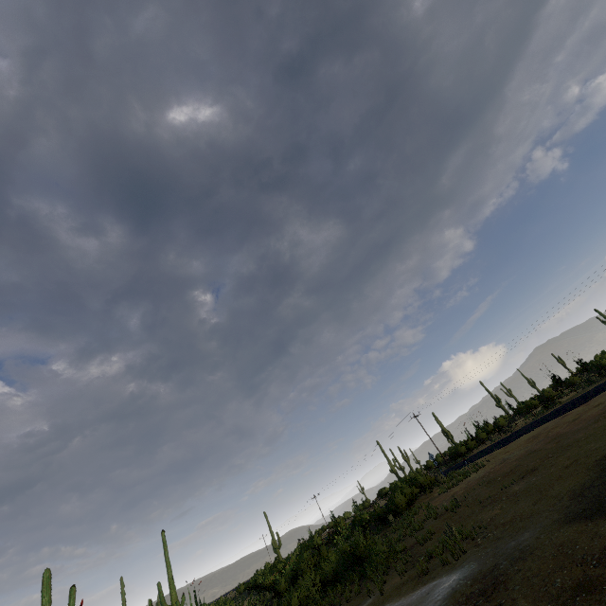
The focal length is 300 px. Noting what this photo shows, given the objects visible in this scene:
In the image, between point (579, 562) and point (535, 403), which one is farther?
point (535, 403)

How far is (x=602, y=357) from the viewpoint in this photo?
45688mm

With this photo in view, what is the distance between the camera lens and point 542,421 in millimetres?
26453

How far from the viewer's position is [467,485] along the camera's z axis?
814 inches

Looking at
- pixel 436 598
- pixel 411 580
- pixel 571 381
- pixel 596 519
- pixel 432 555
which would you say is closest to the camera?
pixel 596 519

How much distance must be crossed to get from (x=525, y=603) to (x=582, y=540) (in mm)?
1946

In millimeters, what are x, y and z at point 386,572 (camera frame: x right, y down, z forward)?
(3591, 11544, 12984)

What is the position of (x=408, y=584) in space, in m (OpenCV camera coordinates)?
(3.67, 9.78, 10.52)

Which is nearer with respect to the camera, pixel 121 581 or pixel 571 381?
pixel 571 381

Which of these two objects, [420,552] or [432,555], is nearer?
[432,555]

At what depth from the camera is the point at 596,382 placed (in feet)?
96.4

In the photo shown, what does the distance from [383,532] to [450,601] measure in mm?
20469

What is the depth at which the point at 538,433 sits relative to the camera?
22.3 m

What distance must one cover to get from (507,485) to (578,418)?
26.7ft

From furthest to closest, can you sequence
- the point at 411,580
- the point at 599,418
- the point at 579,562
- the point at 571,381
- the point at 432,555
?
the point at 571,381
the point at 599,418
the point at 432,555
the point at 411,580
the point at 579,562

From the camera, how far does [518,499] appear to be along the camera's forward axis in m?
11.8

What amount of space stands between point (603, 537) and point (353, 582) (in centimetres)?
1370

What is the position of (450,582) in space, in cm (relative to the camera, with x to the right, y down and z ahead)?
(411, 781, 845)

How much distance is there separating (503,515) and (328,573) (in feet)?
36.5

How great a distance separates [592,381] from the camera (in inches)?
1160

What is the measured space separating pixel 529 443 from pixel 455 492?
6.08 meters

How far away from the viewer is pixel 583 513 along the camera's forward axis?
739 centimetres

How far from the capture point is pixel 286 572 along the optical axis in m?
25.6
